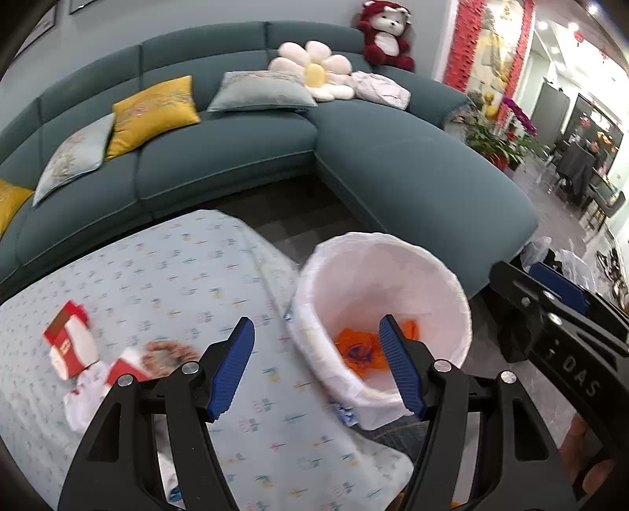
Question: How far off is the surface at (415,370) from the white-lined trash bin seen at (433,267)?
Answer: 31.6 cm

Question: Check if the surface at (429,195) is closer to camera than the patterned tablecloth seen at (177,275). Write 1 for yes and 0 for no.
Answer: 0

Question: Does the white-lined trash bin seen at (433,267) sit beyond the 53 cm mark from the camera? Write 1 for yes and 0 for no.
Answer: 0

